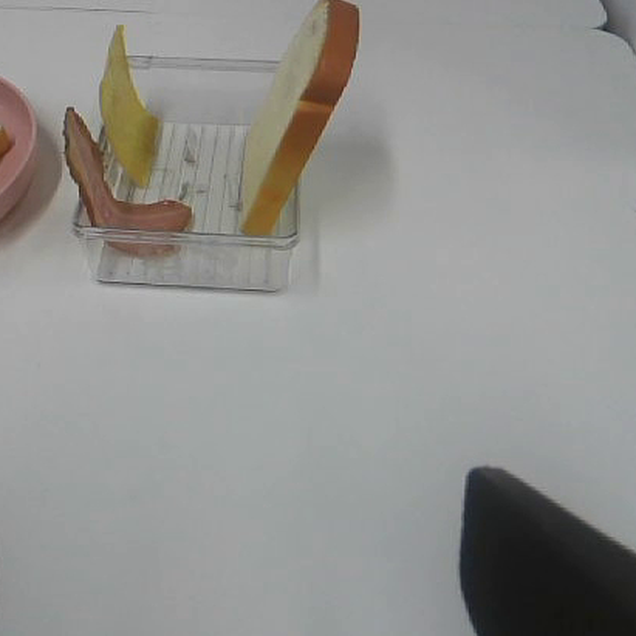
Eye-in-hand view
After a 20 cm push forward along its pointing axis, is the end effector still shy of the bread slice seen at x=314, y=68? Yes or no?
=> Yes.
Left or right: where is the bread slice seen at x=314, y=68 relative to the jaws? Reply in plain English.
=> Should be right.
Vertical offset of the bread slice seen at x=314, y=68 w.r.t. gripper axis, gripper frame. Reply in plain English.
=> 5.4 cm up in the tool frame.
